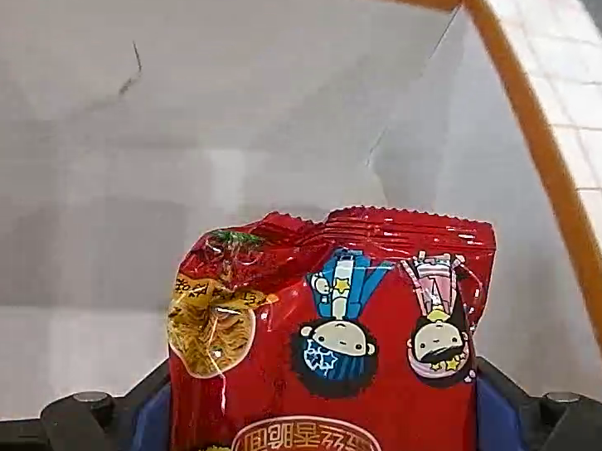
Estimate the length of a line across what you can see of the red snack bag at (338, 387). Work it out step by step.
Real size ≈ 6.0 cm
Opposite edges: (170, 379), (474, 394)
Apparent size = √((474 - 170)² + (394 - 379)²) = 304 px
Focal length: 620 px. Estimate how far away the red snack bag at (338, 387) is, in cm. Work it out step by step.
Depth = focal length · real size / apparent size = 620 · 6.0 / 304 = 12.2 cm
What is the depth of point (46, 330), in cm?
20.5
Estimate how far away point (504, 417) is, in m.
0.110
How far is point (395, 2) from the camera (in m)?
0.209
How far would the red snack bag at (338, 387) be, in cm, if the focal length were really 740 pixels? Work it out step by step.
Depth = focal length · real size / apparent size = 740 · 6.0 / 304 = 14.6 cm
